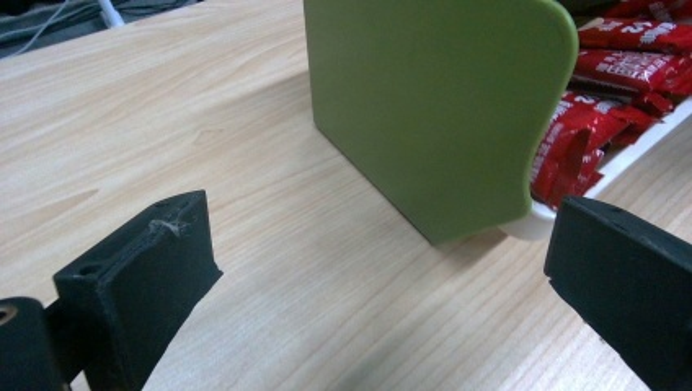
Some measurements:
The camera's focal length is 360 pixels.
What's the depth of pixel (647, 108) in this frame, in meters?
0.148 meters
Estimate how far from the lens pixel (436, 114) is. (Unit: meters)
0.138 meters
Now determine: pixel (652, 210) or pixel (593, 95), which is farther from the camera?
pixel (652, 210)
